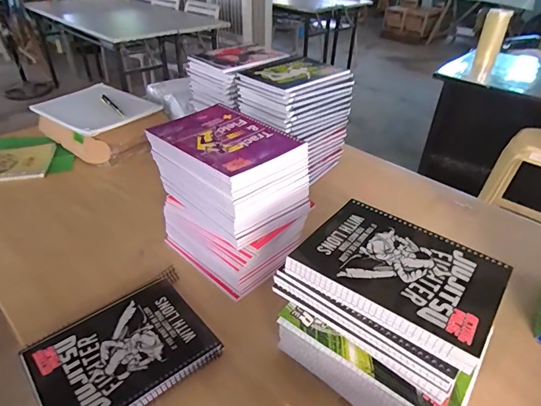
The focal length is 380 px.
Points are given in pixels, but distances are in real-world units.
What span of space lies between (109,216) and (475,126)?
7.199 feet

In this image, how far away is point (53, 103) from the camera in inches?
42.11

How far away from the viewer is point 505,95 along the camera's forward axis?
214.5 cm

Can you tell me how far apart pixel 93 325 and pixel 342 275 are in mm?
343

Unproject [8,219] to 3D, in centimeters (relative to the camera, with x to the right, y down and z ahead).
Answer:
(-63.0, 3.9, 92.2)

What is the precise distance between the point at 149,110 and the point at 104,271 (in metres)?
0.432

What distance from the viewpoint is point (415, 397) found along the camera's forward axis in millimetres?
366

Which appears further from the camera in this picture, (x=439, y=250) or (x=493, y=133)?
(x=493, y=133)

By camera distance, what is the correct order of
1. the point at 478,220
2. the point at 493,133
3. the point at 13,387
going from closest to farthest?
the point at 478,220 → the point at 13,387 → the point at 493,133

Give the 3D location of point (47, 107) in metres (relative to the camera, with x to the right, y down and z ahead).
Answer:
(-0.621, -0.265, 1.069)

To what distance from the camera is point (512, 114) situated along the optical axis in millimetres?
2158

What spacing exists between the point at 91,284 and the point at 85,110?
1.612 feet

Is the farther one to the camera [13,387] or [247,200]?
[13,387]

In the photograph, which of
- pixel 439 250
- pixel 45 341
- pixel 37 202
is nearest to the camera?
pixel 439 250

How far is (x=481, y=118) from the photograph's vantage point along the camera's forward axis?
2.278 meters

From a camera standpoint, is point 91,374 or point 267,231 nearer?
point 91,374

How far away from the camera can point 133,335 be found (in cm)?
50.6

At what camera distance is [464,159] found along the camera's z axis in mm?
2439

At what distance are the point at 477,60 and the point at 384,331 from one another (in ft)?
8.618

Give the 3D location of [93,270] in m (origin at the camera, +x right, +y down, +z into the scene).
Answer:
(-0.437, 0.167, 0.950)

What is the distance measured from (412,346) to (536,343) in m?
0.339

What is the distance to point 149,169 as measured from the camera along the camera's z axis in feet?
3.131

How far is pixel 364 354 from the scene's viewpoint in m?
0.395
